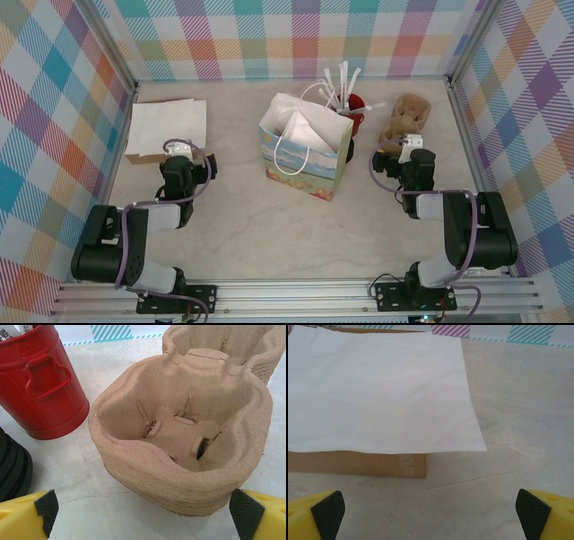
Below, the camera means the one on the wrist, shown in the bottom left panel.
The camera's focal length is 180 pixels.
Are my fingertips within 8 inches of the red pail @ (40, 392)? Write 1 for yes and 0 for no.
1
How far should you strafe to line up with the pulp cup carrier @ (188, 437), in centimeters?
3.6 centimeters right.
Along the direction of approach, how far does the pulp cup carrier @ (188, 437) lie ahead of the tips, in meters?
0.058 meters.
